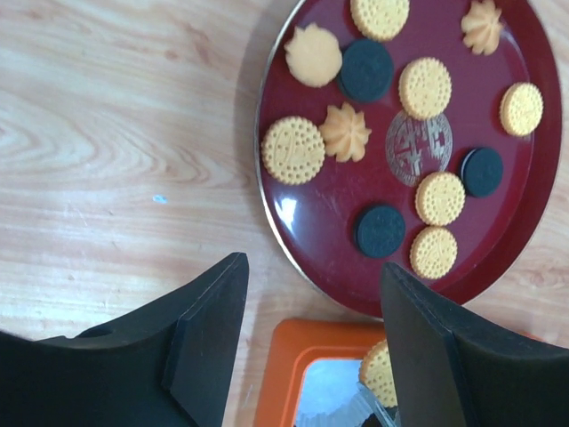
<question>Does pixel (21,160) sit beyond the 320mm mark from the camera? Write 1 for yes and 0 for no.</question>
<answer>0</answer>
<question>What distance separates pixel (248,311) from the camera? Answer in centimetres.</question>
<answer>30.2cm</answer>
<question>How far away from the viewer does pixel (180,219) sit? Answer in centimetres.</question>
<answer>27.5cm</answer>
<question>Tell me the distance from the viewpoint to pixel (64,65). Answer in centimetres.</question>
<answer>23.9cm</answer>
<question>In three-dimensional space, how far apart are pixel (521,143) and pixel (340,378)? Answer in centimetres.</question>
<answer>28.5cm</answer>
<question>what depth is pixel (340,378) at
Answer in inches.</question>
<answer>12.9in</answer>
